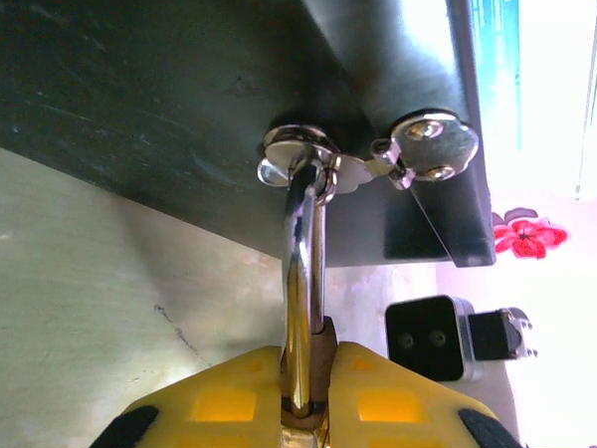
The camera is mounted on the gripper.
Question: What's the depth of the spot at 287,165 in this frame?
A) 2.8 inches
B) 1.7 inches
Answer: A

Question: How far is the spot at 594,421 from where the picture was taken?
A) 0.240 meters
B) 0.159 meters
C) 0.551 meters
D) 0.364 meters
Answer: C

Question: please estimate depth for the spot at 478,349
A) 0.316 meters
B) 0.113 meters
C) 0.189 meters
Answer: C

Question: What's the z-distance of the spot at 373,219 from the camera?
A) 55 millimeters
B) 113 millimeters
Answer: B

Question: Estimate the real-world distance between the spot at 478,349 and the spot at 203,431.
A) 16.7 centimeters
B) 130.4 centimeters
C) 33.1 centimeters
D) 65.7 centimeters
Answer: A

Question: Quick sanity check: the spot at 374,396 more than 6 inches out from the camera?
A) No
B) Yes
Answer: A

